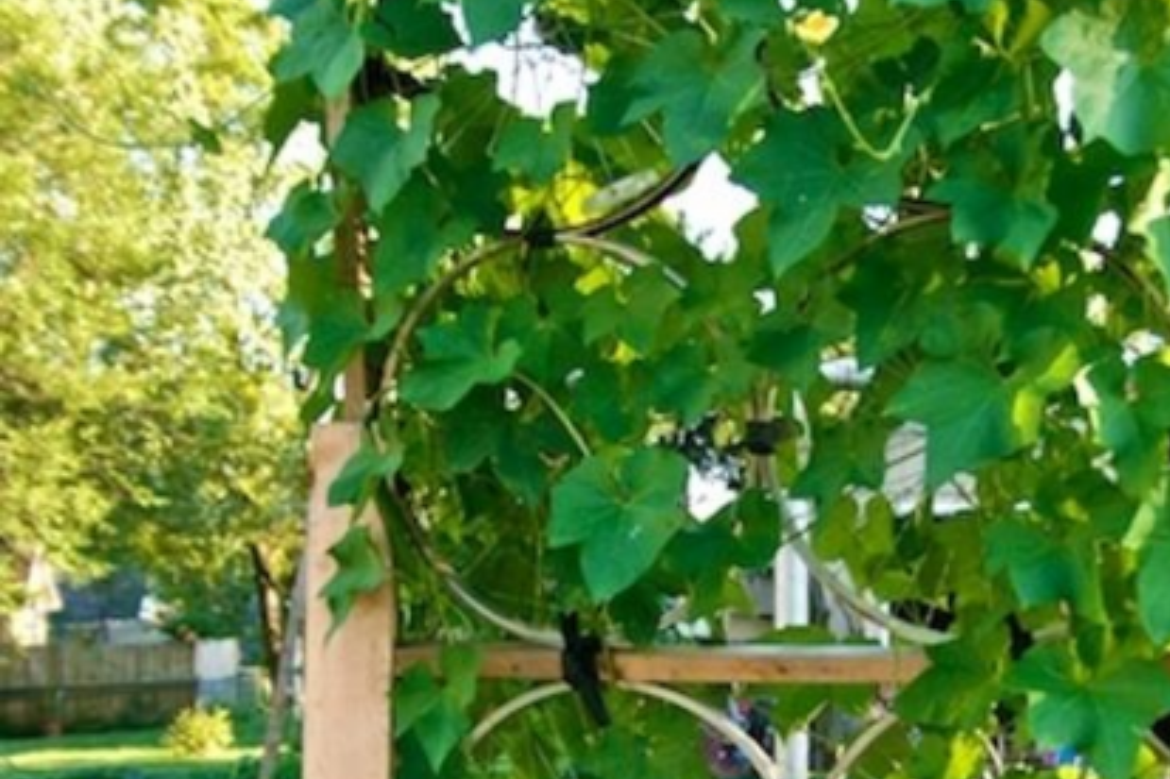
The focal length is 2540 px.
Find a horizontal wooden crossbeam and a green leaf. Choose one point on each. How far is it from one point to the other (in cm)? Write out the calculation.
Horizontal wooden crossbeam: at (701, 664), depth ≈ 349.4 cm
Green leaf: at (1140, 80), depth ≈ 293.2 cm
Offset in the image plane ≈ 85.2 cm
Depth offset = 349.4 − 293.2 = 56.2 cm
Total distance = √(offset in the image plane² + depth offset²) = √(85.2² + 56.2²) = 102.1 cm
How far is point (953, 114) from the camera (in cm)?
302.6
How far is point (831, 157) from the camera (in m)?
3.082
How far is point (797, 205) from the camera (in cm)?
307.4
